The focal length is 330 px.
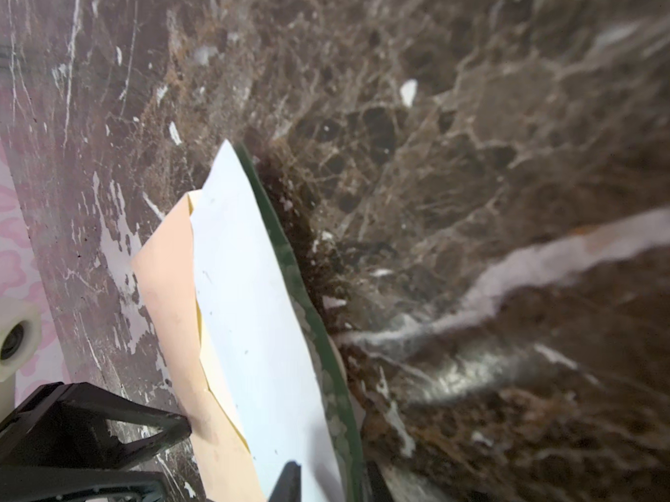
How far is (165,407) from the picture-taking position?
0.24 meters

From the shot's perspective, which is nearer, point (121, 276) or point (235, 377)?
point (235, 377)

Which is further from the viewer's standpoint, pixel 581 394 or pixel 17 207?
pixel 17 207

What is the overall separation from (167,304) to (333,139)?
0.15 m

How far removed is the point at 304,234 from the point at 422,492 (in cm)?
8.2

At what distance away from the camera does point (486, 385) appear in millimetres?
78

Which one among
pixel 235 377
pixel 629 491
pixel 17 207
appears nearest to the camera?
pixel 629 491

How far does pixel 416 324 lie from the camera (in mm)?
88

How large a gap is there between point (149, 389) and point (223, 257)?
197mm

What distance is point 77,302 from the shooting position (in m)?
0.39

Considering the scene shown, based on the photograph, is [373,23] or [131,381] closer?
[373,23]

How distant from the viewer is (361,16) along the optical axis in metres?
0.08

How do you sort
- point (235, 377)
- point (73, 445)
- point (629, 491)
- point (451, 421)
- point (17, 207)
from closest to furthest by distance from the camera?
point (629, 491), point (451, 421), point (235, 377), point (73, 445), point (17, 207)

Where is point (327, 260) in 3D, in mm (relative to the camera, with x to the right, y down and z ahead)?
(-2, 3, 105)

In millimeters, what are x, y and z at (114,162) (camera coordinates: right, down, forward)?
(-147, -54, 218)

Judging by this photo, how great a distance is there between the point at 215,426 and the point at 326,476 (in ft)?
0.39

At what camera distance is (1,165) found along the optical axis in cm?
62.9

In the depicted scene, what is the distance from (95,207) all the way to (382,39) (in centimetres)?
27.8

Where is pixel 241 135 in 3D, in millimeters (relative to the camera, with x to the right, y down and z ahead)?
(-35, -40, 122)

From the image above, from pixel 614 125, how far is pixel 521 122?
14 millimetres

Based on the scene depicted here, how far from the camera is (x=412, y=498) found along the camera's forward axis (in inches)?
3.88

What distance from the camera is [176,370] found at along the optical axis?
209 millimetres

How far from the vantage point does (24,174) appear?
18.83 inches
